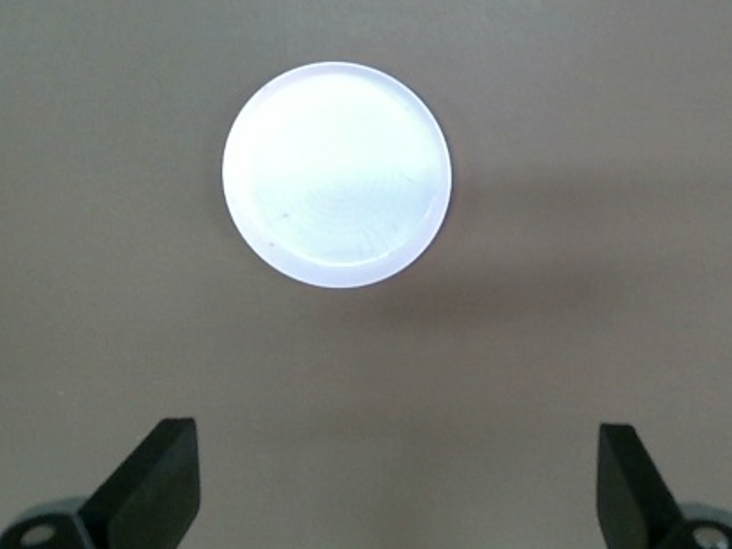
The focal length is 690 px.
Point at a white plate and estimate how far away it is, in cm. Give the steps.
Pixel: (336, 170)
Edges: (255, 93), (417, 255)
Size in pixels = sqrt((417 - 255)^2 + (255 - 93)^2) = 229 px
Actual size: about 18.4 cm
Depth = focal length * actual size / size in pixels = 690 * 18.4 / 229 = 55.4 cm
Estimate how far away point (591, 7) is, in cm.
54.2
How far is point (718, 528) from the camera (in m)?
0.11
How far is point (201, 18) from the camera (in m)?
0.54
